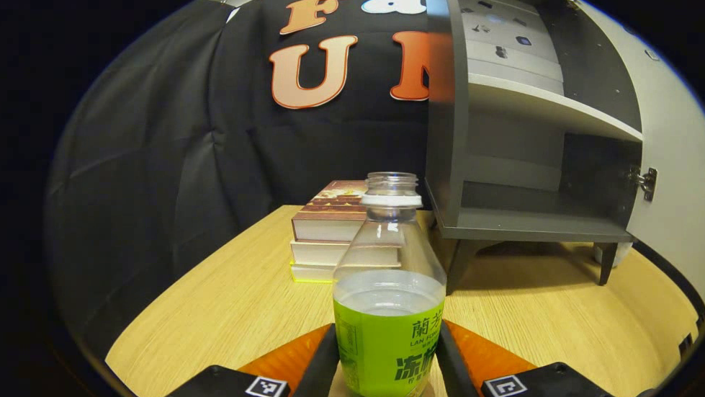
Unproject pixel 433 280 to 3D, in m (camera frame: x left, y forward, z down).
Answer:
(-0.039, 0.101, 0.046)

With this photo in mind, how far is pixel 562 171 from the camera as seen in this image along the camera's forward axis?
1.276 feet

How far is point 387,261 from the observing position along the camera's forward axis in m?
0.105

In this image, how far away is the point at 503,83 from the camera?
18.9 cm

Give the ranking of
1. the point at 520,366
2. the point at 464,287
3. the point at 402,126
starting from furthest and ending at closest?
the point at 402,126
the point at 464,287
the point at 520,366

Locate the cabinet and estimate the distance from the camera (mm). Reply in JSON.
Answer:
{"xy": [531, 179], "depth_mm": 420}

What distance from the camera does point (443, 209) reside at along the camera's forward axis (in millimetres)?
255

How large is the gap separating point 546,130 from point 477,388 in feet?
1.944

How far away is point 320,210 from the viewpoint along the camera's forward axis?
1.149 ft

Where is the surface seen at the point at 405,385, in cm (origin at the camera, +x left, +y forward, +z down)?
(-2.5, 8.6, 11.9)

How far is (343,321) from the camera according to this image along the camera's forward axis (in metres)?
0.101

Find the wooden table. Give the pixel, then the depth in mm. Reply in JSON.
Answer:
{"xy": [229, 302], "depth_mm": 293}

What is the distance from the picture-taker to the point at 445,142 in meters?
0.267

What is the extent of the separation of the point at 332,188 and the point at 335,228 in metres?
0.176

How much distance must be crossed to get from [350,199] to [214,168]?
649 millimetres

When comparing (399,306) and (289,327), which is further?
(289,327)

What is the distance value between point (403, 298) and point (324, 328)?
0.068 m

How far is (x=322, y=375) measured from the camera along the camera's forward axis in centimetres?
8.2

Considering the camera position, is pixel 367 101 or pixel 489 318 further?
pixel 367 101

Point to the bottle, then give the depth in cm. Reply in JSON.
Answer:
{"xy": [389, 309], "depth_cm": 9.1}
